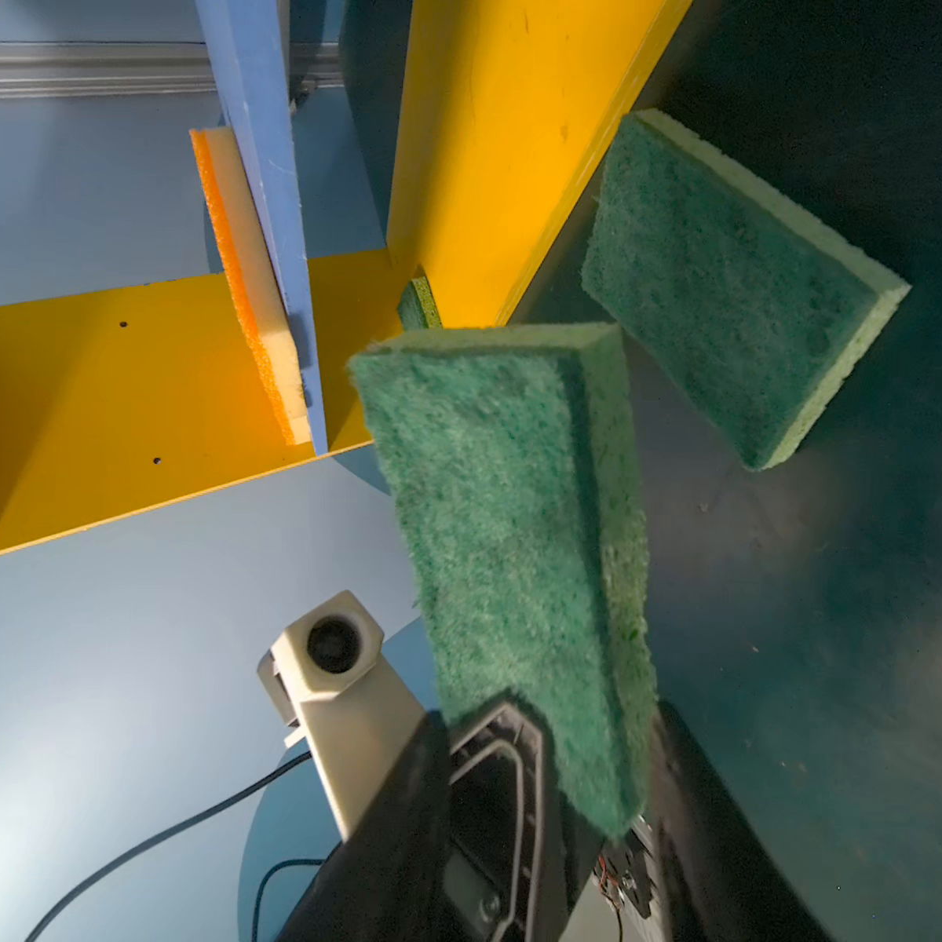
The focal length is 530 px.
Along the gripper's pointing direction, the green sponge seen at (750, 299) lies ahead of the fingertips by 0.103 m.
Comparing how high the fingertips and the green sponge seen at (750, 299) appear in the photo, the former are lower.
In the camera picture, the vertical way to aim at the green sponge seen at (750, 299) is up.
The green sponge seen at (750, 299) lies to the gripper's right.
